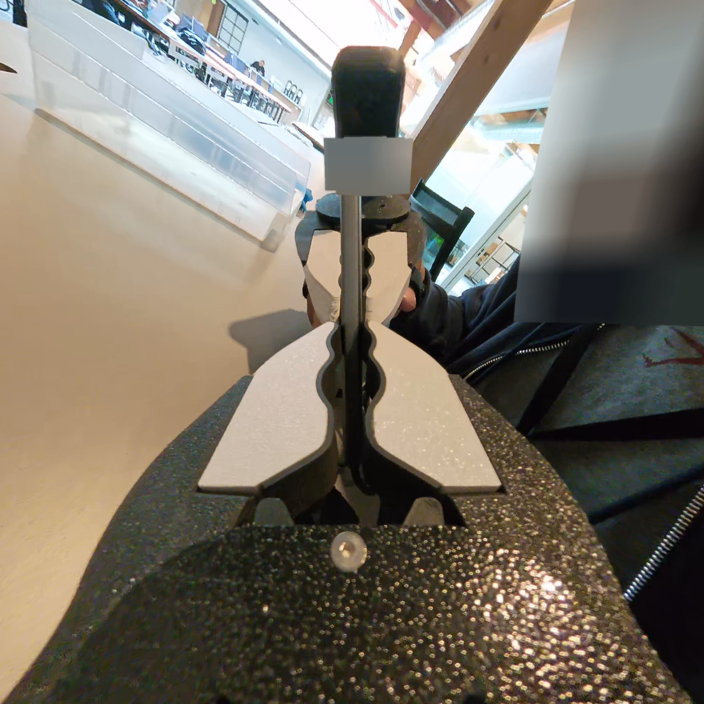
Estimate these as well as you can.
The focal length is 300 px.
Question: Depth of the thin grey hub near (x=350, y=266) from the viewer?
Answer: Approximately 5.0 inches.

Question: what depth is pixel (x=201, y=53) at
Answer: It's about 145.4 inches away.

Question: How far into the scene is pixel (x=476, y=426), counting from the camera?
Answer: 3.0 inches from the camera.

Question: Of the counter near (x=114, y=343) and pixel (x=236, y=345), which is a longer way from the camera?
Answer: Pixel (x=236, y=345) is further away.

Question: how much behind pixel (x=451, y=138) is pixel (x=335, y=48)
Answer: Something like 130.4 inches.

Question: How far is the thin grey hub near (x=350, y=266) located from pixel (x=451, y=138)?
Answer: approx 70.1 inches

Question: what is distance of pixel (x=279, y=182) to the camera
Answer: Roughly 14.5 inches.

